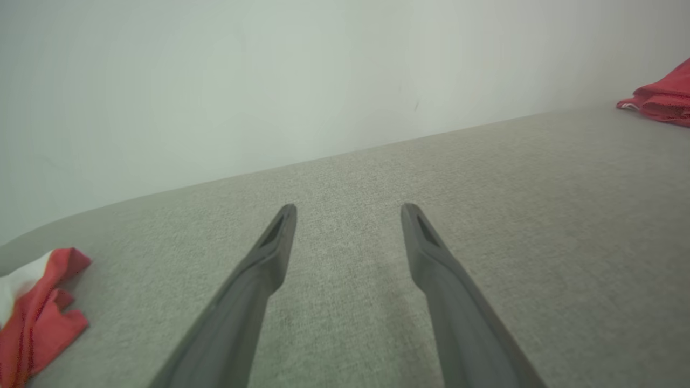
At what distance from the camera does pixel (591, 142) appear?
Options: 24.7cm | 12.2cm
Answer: 24.7cm
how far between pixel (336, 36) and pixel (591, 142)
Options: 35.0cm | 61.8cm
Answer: 35.0cm
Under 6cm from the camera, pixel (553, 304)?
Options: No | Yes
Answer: No
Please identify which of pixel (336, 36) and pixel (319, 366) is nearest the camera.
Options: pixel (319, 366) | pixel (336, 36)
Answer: pixel (319, 366)
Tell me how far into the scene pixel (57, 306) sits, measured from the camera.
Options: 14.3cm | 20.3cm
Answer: 14.3cm
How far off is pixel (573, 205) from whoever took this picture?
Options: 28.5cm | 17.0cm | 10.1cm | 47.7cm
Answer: 17.0cm
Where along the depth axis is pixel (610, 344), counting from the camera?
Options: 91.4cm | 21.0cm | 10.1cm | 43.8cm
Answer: 10.1cm
